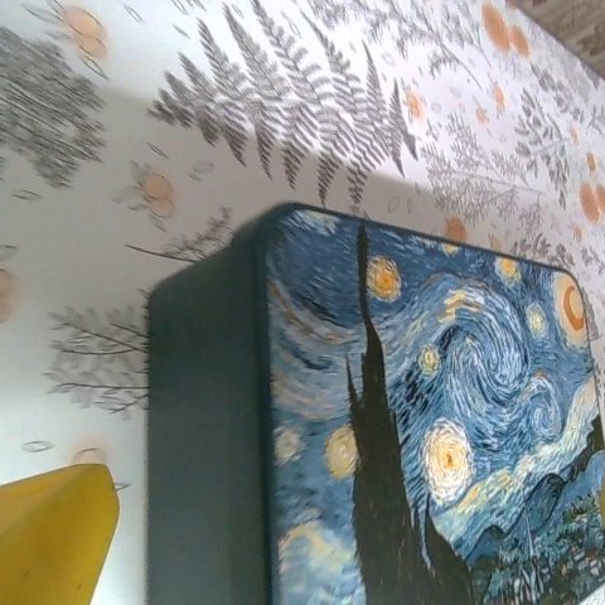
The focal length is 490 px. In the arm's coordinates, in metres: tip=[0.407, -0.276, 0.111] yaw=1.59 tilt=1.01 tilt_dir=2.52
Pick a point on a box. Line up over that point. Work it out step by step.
Box: at (374, 415)
Where the gripper would land: (302, 480)
Gap right in the picture ≈ 0.022 m
Gap up in the picture ≈ 0.015 m
Picture right, in the arm's axes = (cos(yaw), sin(yaw)) = (cos(1.59), sin(1.59)) = (-0.019, 1.000)
Picture up, in the arm's axes = (-sin(yaw), cos(yaw)) = (-1.000, -0.019)
Move = gap right · picture right + gap up · picture up = 0.022 · (-0.019, 1.000) + 0.015 · (-1.000, -0.019) = (-0.015, 0.022) m
Target = tip + move = (0.407, -0.276) + (-0.015, 0.022) = (0.392, -0.254) m
Length of the move = √((-0.015)² + 0.022²) = 0.027 m
Lined up before the move (within 0.02 m)? 0.027 ≥ 0.02, so no
